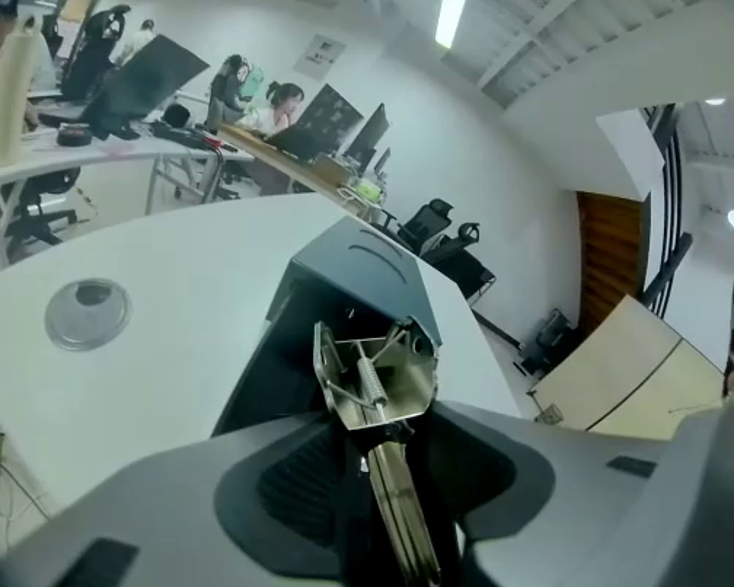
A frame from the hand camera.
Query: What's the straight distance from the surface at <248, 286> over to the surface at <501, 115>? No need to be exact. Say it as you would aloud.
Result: Four hundred six centimetres
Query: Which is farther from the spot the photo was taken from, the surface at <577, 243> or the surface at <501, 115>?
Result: The surface at <577, 243>
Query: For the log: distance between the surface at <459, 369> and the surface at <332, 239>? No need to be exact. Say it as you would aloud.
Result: Twenty-seven centimetres
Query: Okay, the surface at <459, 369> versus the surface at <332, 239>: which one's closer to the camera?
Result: The surface at <332, 239>
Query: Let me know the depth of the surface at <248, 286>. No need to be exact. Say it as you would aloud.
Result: Twenty-two centimetres
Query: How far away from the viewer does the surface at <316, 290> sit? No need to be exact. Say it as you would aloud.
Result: Sixteen centimetres
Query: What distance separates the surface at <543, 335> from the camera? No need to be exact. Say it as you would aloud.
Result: Three hundred sixty-four centimetres
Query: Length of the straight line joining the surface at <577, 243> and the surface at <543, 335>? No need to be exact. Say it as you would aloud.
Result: One hundred ninety-six centimetres
